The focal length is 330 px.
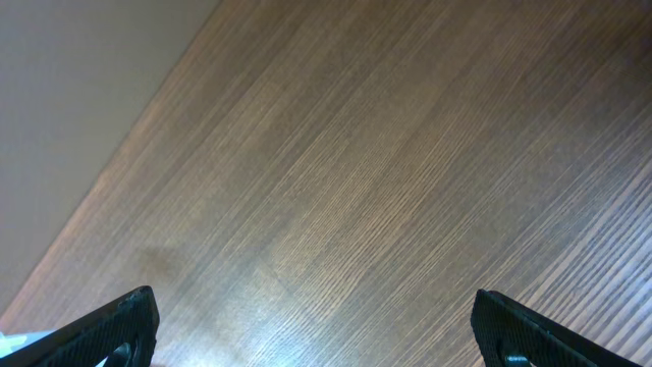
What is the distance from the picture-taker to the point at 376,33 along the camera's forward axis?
1.241 ft

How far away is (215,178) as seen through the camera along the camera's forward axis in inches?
16.33

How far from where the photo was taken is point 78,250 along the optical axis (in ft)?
1.547

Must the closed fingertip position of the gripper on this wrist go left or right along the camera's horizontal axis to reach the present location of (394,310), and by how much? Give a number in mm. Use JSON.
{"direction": "right", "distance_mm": 70}

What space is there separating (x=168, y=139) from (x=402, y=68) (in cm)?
32.0

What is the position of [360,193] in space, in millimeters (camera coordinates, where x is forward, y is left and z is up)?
(351, -39, -12)

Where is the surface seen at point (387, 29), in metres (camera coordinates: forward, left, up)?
(0.375, -0.074, 0.174)

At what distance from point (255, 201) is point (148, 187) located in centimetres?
17.0

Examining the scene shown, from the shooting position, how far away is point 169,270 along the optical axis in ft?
1.356

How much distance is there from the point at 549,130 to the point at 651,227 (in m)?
0.108

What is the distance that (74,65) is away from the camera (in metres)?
0.387

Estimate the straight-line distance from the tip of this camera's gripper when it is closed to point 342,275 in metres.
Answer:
0.255

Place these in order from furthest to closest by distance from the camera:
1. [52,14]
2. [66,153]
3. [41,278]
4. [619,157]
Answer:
[41,278], [66,153], [52,14], [619,157]

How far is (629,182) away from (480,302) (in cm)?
28.3

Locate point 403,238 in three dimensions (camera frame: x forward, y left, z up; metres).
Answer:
(0.328, -0.080, -0.055)

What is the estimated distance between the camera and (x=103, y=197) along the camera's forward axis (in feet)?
1.557

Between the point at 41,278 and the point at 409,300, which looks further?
the point at 41,278

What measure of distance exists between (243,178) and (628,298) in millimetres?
380

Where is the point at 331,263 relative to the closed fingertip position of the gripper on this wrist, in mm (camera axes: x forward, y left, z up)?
(252, -9, -50)

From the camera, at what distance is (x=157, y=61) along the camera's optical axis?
1.490 feet

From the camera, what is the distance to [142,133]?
471mm

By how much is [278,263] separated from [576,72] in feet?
1.143

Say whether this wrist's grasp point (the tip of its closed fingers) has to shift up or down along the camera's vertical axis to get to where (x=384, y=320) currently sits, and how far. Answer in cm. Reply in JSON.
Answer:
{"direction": "down", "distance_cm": 9.9}

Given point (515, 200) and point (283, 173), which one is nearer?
point (515, 200)

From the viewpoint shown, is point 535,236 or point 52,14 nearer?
point 535,236

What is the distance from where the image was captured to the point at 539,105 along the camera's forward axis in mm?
309

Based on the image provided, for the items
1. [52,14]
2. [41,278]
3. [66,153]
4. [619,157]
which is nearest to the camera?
[619,157]
